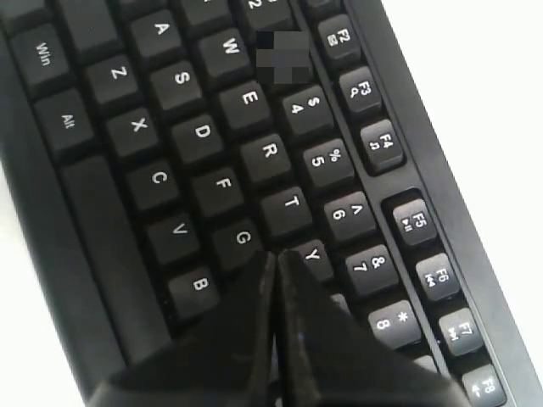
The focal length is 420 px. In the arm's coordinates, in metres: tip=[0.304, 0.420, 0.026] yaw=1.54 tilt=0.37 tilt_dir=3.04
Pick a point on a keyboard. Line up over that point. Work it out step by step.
Keyboard: at (183, 137)
Spot straight below the gripper: (272, 290)
Error right in the picture ≈ -0.031 m
Error up in the picture ≈ 0.050 m
Picture right, in the arm's axes = (cos(yaw), sin(yaw)) = (cos(1.54), sin(1.54)) = (0.031, 1.000)
Picture up, in the arm's axes = (-sin(yaw), cos(yaw)) = (-1.000, 0.031)
Move = error right · picture right + error up · picture up = -0.031 · (0.031, 1.000) + 0.050 · (-1.000, 0.031) = (-0.051, -0.029) m
Target = tip + move = (0.304, 0.420) + (-0.051, -0.029) = (0.253, 0.391) m
Distance to move = √((-0.051)² + (-0.029)²) = 0.059 m
Lined up already (within 0.02 m)? 0.059 ≥ 0.02, so no
